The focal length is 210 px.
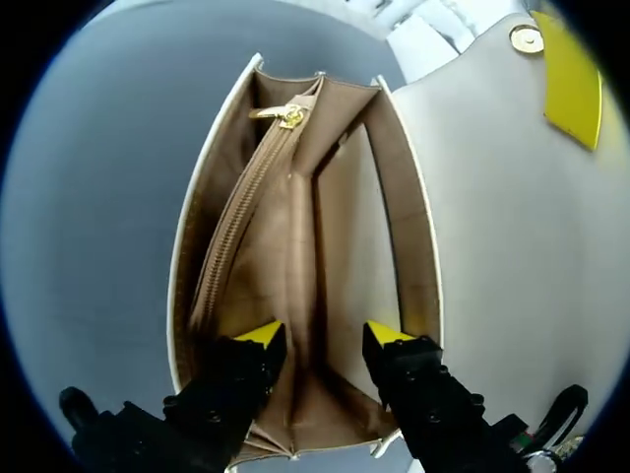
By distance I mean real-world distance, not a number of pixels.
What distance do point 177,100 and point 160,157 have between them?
7.2 centimetres

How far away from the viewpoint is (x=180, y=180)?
0.141 metres

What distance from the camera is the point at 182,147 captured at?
14.2 cm

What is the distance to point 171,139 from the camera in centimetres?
13.6

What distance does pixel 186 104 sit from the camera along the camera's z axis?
0.463ft

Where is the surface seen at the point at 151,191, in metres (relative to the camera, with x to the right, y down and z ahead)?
(-0.147, -0.045, 0.127)

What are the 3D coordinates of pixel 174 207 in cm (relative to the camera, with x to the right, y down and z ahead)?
(-12.4, -3.1, 13.8)

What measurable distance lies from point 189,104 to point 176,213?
0.118 meters

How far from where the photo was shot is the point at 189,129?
0.474ft

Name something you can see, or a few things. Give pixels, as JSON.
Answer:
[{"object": "zip pocket", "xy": [254, 212]}]

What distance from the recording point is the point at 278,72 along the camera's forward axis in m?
0.195

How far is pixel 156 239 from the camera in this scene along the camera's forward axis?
0.128 m

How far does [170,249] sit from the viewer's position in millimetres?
134
